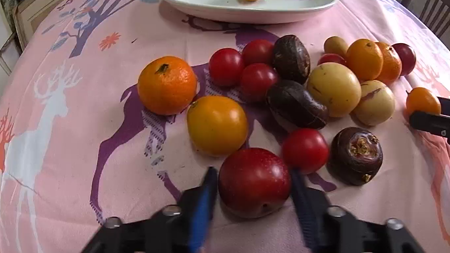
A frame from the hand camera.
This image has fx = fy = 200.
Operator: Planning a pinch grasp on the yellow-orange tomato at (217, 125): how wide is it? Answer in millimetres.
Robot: Somewhere near 37 mm.
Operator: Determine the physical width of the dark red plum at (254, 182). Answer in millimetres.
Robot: Approximately 37 mm.
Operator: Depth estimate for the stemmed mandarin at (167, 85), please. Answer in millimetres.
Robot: It's roughly 123 mm from the lens.
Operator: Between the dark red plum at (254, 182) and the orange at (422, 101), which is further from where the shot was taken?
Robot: The orange is further.
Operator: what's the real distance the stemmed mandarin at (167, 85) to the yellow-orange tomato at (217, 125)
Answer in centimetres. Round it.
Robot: roughly 5 cm
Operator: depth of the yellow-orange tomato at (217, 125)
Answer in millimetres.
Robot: The yellow-orange tomato at (217, 125) sits about 112 mm away.
